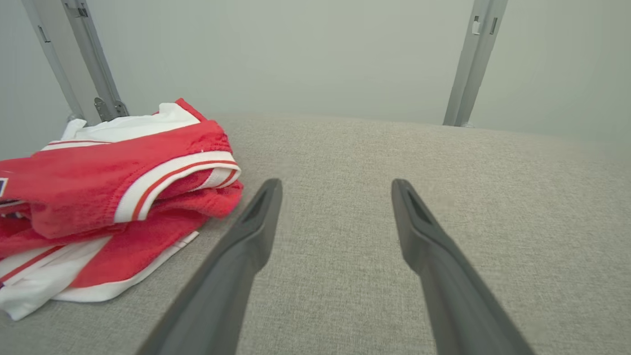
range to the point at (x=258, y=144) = 36.3 cm
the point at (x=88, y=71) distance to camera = 80.1 cm
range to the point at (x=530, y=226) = 23.3 cm
